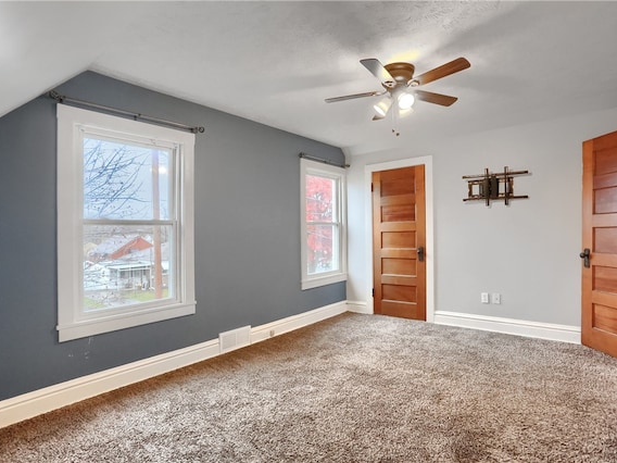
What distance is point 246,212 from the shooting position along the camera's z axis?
12.5ft

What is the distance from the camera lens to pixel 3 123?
2.26m

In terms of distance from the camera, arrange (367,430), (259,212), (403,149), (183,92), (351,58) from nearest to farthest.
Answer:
1. (367,430)
2. (351,58)
3. (183,92)
4. (259,212)
5. (403,149)

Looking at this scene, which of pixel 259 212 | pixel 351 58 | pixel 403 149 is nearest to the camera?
pixel 351 58

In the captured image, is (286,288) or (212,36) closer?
(212,36)

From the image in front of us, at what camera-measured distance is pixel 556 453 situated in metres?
1.91

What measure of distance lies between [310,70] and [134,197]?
1.74 metres

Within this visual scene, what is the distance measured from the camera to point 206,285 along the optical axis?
11.2ft

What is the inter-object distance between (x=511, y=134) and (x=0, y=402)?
5048 millimetres

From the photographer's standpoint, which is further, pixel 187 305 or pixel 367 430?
pixel 187 305

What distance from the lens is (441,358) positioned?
11.0ft

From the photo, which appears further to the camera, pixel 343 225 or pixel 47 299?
pixel 343 225

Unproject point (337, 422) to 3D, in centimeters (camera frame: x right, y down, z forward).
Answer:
(18, 117, 224)

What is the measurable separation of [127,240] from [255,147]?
167cm

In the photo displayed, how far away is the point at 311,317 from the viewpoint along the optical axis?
15.3 feet

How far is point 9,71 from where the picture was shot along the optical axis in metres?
1.58

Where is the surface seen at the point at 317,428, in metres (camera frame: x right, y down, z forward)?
(0.05, 1.18, 2.17)

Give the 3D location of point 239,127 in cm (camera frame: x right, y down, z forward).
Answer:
(-72, -107, 376)

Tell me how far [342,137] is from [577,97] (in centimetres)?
244

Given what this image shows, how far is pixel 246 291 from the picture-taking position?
12.4 ft

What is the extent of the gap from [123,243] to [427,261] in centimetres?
350

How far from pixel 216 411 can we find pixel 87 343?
3.54 feet

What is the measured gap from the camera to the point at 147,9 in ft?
6.21
